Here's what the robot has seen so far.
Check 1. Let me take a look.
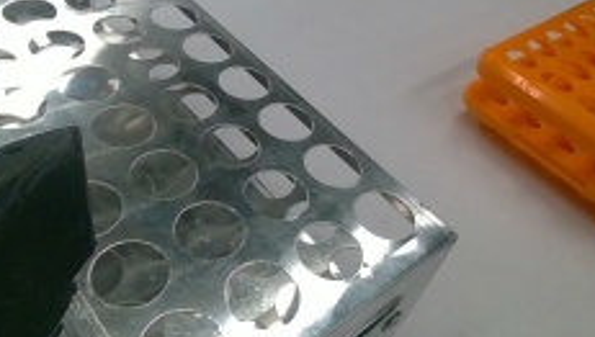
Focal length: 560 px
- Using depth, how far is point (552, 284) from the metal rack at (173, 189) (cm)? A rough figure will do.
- Straight line: 19 cm.
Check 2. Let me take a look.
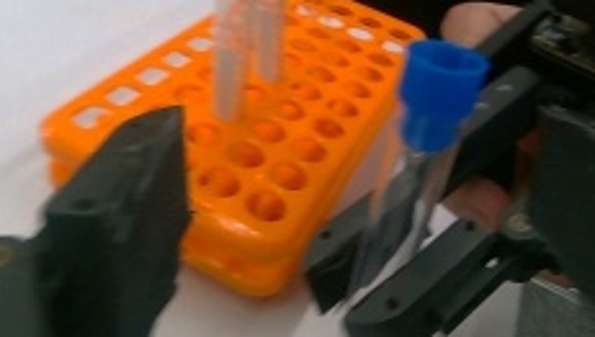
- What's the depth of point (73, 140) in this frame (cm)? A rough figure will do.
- It's roughly 24 cm from the lens.
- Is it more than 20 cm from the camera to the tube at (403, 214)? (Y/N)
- N
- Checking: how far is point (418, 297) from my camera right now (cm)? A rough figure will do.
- The camera is 13 cm from point (418, 297).
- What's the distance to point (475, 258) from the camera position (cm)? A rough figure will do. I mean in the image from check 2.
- Close to 13 cm.
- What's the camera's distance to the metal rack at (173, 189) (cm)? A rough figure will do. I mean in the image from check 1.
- It's roughly 16 cm from the lens.
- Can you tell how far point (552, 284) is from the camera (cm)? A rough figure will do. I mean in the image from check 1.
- Estimated at 26 cm.
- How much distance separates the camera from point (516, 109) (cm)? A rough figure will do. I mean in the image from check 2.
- Its depth is about 17 cm.
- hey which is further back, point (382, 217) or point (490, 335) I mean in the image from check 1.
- The farther one is point (490, 335).
